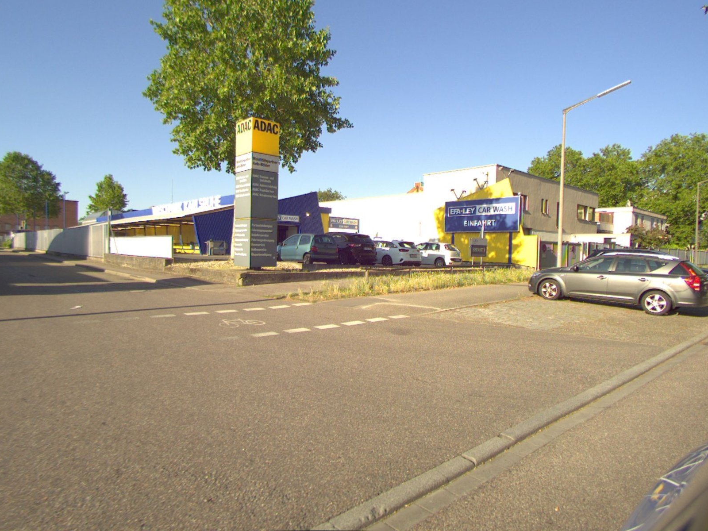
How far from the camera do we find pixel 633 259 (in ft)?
43.4

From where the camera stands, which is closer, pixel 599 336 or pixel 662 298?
pixel 599 336

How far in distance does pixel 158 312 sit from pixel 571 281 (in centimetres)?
1144

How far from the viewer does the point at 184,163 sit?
18.5 metres

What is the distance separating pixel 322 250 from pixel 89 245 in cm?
2008

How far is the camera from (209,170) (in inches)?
755

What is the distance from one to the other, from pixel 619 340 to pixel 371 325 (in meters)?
4.37

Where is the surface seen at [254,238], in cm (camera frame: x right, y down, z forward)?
(-352, -91, 1521)

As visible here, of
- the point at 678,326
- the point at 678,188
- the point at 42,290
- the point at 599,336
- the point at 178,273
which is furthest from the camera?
the point at 678,188

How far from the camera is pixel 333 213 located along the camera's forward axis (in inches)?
1909

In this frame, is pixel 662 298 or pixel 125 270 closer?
pixel 662 298

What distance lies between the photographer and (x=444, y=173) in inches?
1497

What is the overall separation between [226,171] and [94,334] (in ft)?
44.9

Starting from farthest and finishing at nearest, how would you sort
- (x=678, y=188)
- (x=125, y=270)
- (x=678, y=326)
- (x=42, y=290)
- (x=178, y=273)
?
1. (x=678, y=188)
2. (x=125, y=270)
3. (x=178, y=273)
4. (x=42, y=290)
5. (x=678, y=326)

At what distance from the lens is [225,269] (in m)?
15.7

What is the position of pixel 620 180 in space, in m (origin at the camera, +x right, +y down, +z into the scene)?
(42.77, -13.18, 74.07)

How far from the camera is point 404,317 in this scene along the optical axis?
30.9 ft

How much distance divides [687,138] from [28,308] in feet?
291

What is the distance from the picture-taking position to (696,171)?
6677 centimetres

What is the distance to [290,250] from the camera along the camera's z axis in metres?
19.5

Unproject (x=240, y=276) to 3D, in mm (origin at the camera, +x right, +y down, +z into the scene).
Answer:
(-3704, 343, 14024)

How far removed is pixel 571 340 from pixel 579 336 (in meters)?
0.53

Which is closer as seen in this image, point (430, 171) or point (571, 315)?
point (571, 315)
